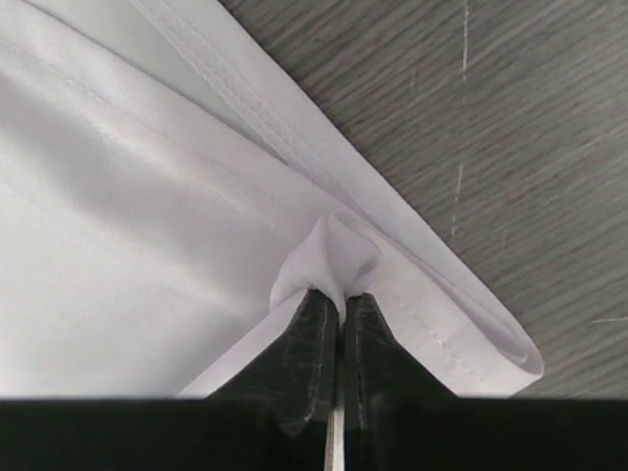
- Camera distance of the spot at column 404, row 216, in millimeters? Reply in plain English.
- The z-distance from the camera to the spot at column 404, row 216 is 162 millimeters.
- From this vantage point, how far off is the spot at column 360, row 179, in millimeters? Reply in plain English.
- In camera coordinates, the spot at column 360, row 179 has a depth of 161 millimeters.
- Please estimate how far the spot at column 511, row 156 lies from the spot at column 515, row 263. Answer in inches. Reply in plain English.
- The distance from the spot at column 511, row 156 to the spot at column 515, row 263 is 1.2 inches.
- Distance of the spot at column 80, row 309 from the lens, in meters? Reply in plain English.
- Relative to the camera, the spot at column 80, row 309 sits at a depth of 0.193 meters.
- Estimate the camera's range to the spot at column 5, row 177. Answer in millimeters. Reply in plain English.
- Seen from the camera, the spot at column 5, row 177 lies at a depth of 179 millimeters.
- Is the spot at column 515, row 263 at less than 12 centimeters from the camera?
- no
